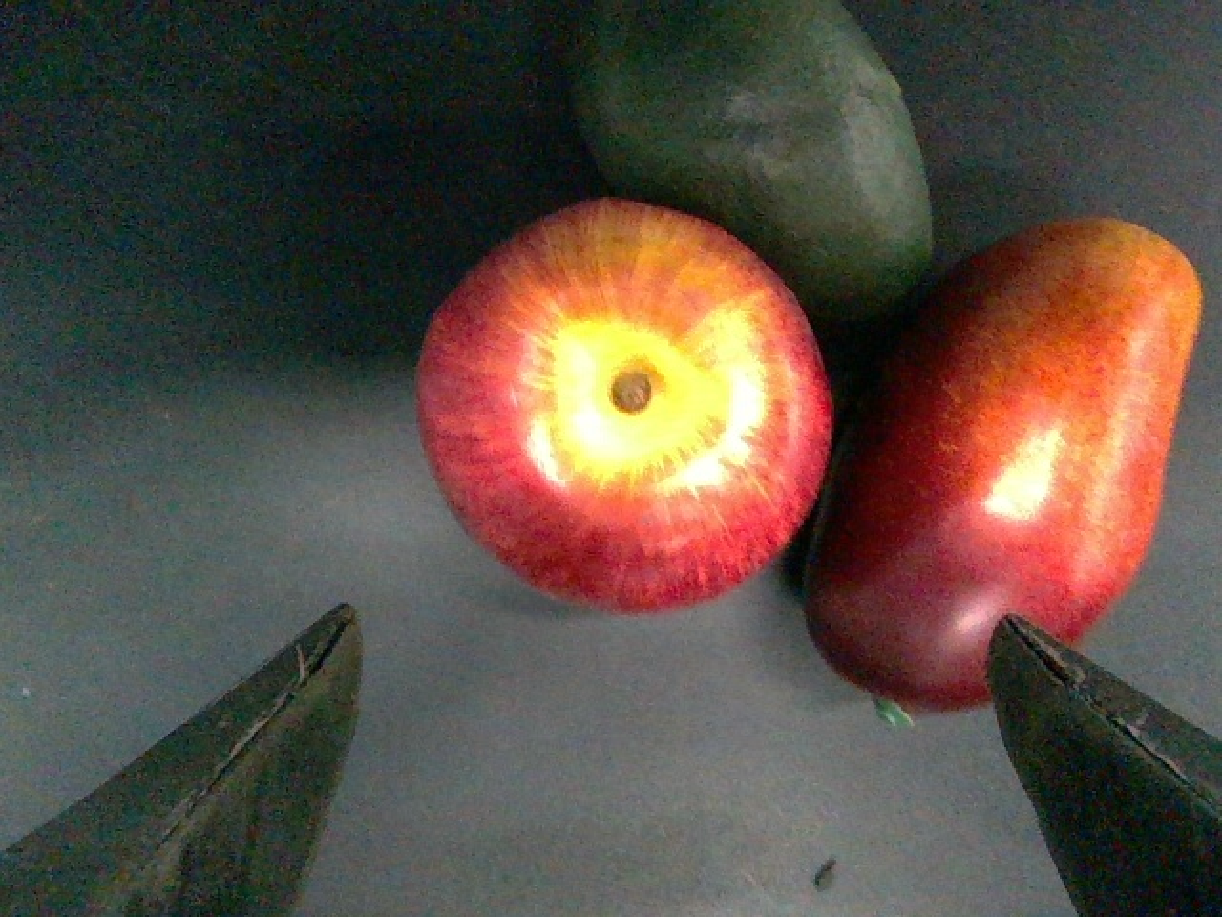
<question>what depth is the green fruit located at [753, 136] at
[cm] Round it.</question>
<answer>roughly 14 cm</answer>
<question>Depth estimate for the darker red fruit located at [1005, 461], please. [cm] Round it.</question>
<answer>roughly 14 cm</answer>
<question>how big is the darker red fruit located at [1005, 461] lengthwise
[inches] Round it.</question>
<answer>roughly 4 in</answer>
